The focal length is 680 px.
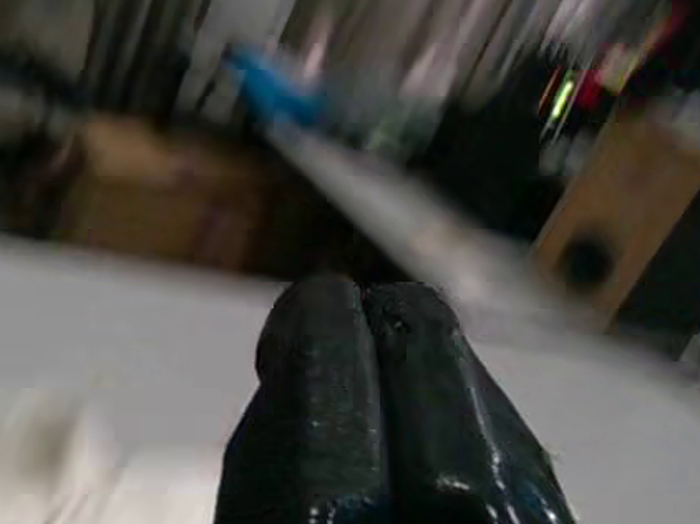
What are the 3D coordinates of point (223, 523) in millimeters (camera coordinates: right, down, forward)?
(-12, 24, 60)

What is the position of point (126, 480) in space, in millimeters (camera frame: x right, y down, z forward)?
(-124, 121, 364)

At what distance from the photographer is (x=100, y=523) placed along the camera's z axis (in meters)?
0.334

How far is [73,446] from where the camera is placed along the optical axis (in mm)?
367

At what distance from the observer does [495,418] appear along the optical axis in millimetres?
67

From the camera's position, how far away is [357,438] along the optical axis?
6.2 cm

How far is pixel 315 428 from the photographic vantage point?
6.2 cm

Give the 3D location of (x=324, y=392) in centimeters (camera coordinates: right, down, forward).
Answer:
(-0.3, 1.3, 6.5)

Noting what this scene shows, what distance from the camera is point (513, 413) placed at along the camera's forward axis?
0.070m

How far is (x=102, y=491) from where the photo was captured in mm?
351

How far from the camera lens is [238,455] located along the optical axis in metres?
0.064

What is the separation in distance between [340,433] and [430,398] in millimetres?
11

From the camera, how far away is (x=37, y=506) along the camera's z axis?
12.84 inches
